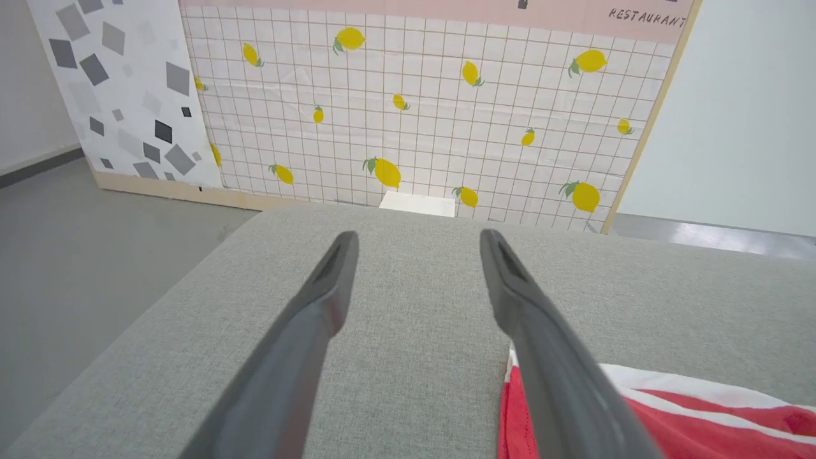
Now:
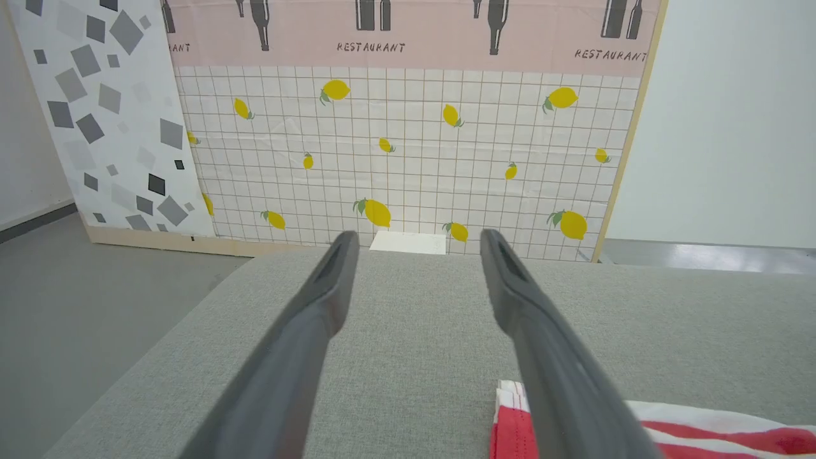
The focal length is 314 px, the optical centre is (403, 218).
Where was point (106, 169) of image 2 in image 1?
[111, 113]
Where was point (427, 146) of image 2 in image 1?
[443, 106]
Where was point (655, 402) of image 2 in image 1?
[668, 373]
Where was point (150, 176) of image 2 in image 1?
[157, 122]
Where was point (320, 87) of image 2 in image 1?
[334, 35]
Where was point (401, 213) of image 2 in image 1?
[412, 175]
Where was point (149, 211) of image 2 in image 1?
[156, 159]
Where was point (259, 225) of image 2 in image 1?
[267, 179]
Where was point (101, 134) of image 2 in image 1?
[105, 76]
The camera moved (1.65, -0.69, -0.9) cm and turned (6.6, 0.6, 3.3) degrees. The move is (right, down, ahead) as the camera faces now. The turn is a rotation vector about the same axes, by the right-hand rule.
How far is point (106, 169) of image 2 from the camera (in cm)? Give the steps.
Same point in image 1: (111, 113)
Lens distortion: too large to triangulate
Estimated depth ≈ 101.2 cm
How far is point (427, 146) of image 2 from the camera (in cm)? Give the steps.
Same point in image 1: (443, 106)
Lens distortion: small
Corrected for the turn = (443, 106) rotated by (-6.6, -0.6, -3.3) degrees = (433, 143)
Parallax in x = 433 - 427 = 6 px, too small to triangulate
Estimated depth ≈ 87.7 cm
